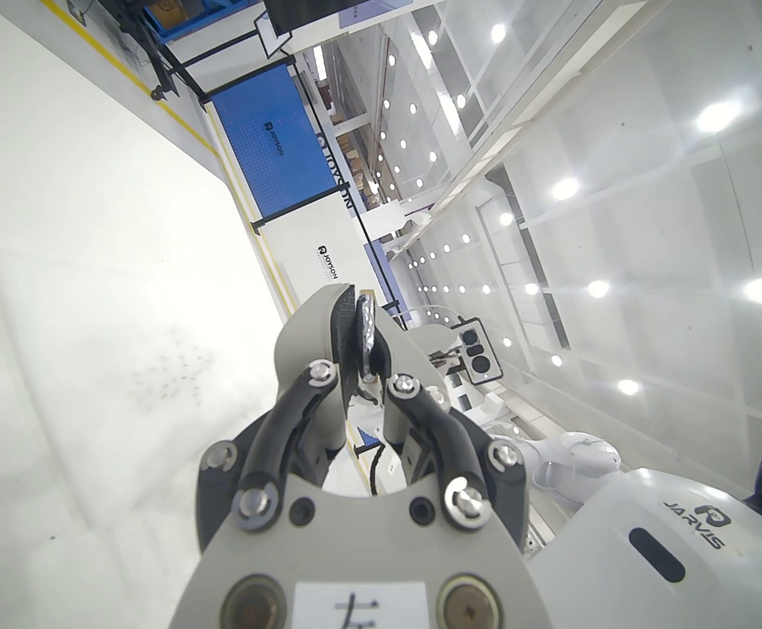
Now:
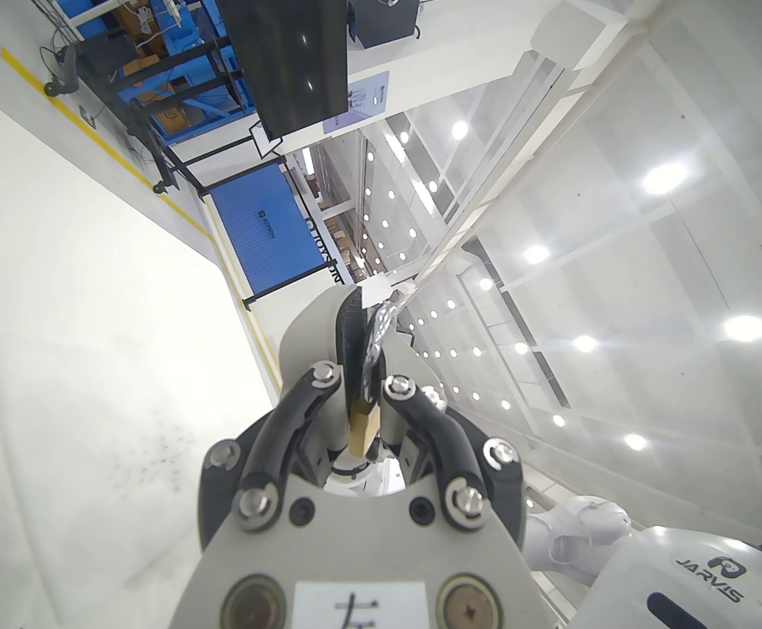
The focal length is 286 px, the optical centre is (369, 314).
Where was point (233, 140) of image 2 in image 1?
[236, 35]
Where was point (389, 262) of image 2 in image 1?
[405, 189]
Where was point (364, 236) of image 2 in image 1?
[379, 157]
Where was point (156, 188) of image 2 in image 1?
[154, 94]
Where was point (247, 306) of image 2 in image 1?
[257, 230]
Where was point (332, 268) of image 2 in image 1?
[344, 192]
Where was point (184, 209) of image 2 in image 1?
[185, 119]
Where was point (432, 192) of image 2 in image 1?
[459, 107]
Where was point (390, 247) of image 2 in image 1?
[407, 172]
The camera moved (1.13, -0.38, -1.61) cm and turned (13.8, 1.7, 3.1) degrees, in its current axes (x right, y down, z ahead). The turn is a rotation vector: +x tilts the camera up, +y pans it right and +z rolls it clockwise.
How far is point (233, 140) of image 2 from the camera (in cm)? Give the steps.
Match in image 1: (236, 35)
Lens distortion: too large to triangulate
Depth by eye ~ 282.2 cm
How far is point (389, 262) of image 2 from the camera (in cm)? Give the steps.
Match in image 1: (405, 189)
Lens distortion: small
Without the rotation = (405, 189) rotated by (-13.8, -1.7, -3.1) degrees = (390, 263)
Parallax in x = 390 - 389 = 1 px, too small to triangulate
Depth by eye ~ 729.7 cm
